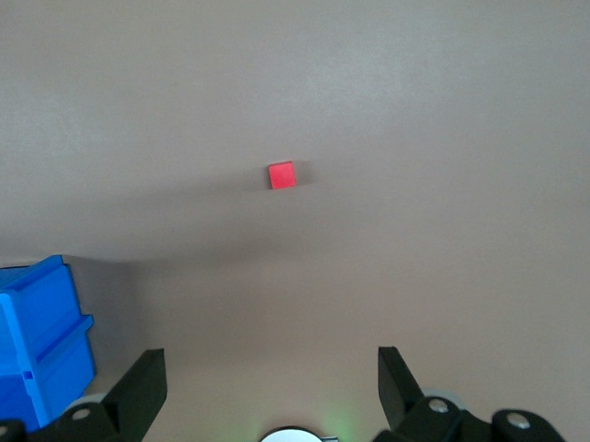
measured depth of the red cube at (x=281, y=176): 0.542 meters.
point (x=203, y=201) distance from viewpoint: 0.581 meters.
camera range to point (x=184, y=278): 0.616 meters.
point (x=41, y=371) depth estimate: 0.513 meters.
camera range to point (x=429, y=215): 0.577 meters.
camera-to-point (x=0, y=141) distance: 0.563 meters.
lens-to-point (x=533, y=149) distance: 0.546 meters.
